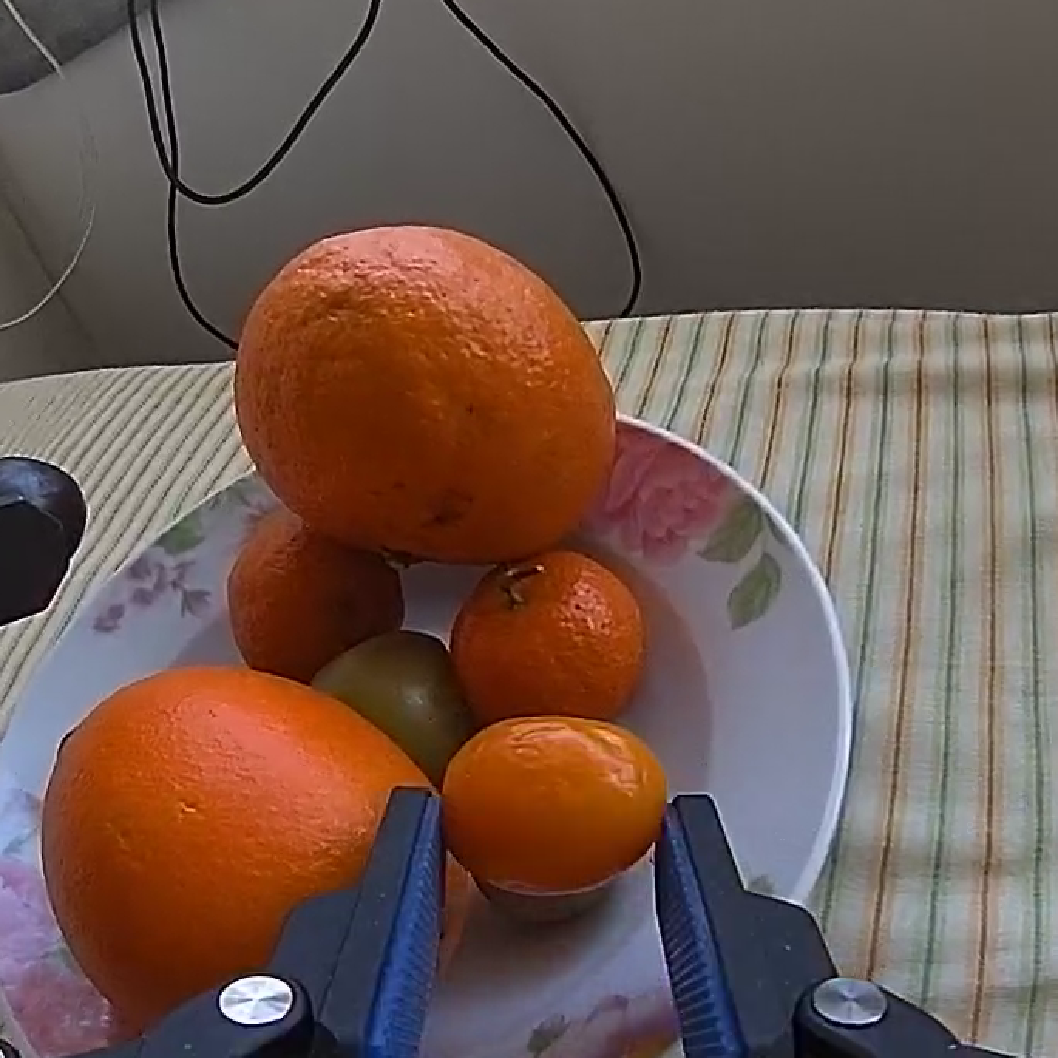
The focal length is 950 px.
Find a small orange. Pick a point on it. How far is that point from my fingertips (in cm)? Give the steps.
Where the fingertips would meet: pixel (547, 841), depth ≈ 12.9 cm
Small orange: pixel (547, 807), depth ≈ 11.1 cm
Ahead = object depth - fingertip depth = 11.1 - 12.9 = -1.8 cm
Right of the fingertips ≈ 0.0 cm
Down from the fingertips ≈ -0.9 cm
Straight-line distance = √(ahead² + right² + down²) = √((-1.8)² + 0.0² + (-0.9)²) = 2.0 cm
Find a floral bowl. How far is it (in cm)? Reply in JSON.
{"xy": [547, 1030], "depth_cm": 13.2}
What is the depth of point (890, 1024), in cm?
7.3
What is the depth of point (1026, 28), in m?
0.32
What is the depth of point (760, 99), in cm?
39.0
